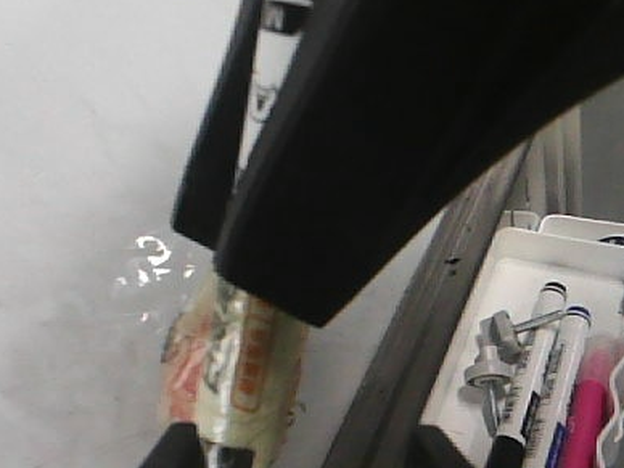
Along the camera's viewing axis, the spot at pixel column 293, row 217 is 11.6 centimeters out.
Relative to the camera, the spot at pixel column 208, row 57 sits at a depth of 25.0 centimeters.
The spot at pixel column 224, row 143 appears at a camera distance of 12.7 centimeters.
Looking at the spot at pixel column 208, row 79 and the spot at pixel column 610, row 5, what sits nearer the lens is the spot at pixel column 610, row 5.
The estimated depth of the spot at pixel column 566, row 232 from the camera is 56.5 centimeters.
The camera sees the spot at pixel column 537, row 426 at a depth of 39.6 centimeters.
